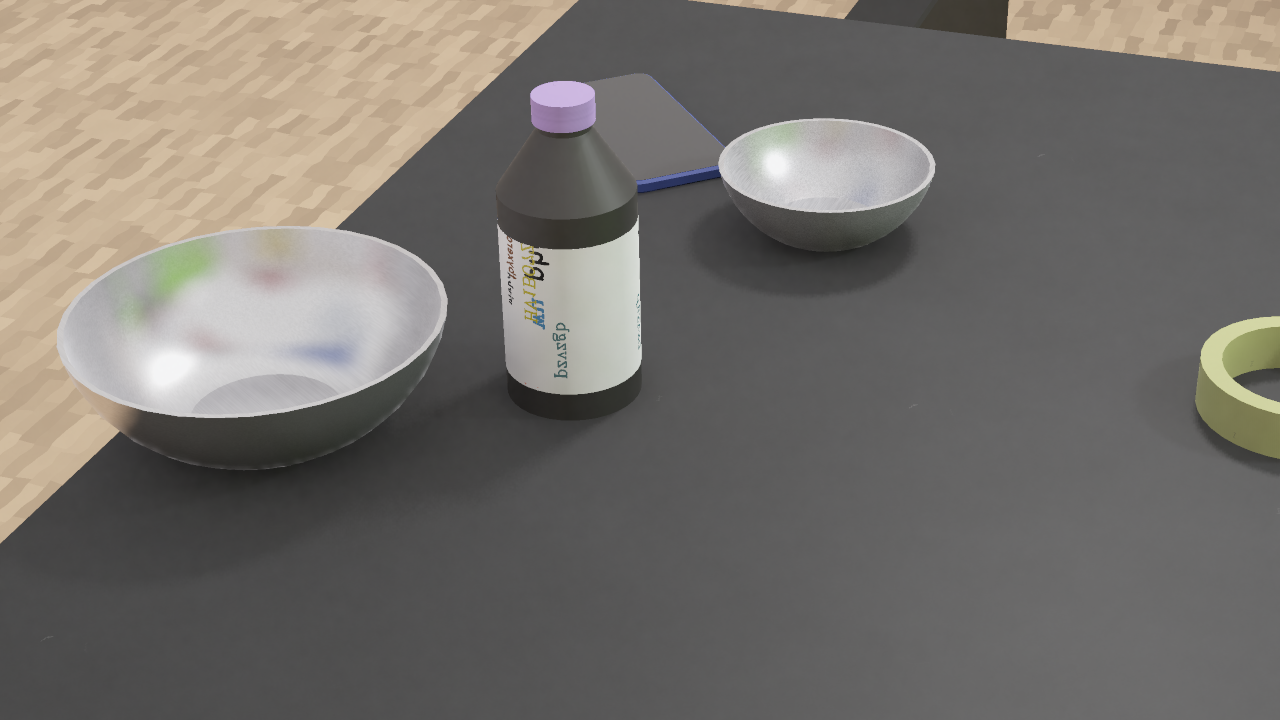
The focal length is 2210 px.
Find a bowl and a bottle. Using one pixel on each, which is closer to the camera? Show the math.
Bowl: pixel (826, 181), depth ≈ 127.0 cm
Bottle: pixel (569, 264), depth ≈ 103.0 cm
Compare the depths: 103.0 < 127.0
Closer to the camera: bottle
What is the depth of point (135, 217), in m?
2.65
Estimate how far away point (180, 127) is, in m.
2.88
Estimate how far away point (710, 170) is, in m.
1.29
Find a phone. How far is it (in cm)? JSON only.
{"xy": [653, 133], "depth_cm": 133.7}
